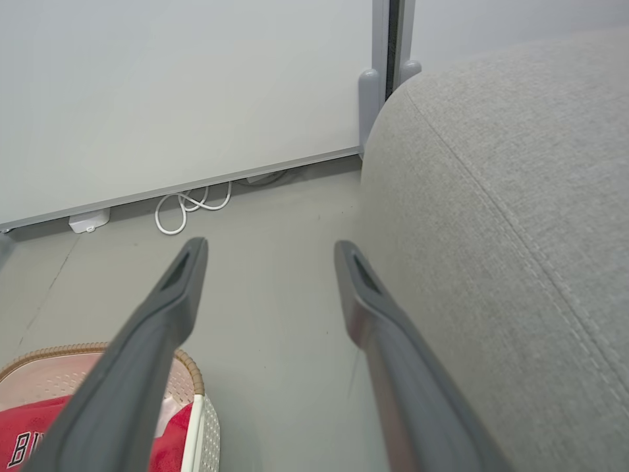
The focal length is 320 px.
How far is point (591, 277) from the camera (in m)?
0.14
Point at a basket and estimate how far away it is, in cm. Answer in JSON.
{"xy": [53, 353], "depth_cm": 39.5}
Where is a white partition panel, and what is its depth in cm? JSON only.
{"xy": [118, 96], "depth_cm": 59.8}
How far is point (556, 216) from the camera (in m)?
0.17
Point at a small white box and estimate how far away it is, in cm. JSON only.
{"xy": [88, 221], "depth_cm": 81.5}
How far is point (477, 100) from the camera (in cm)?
25.8
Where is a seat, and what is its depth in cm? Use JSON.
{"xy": [546, 228], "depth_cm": 16.8}
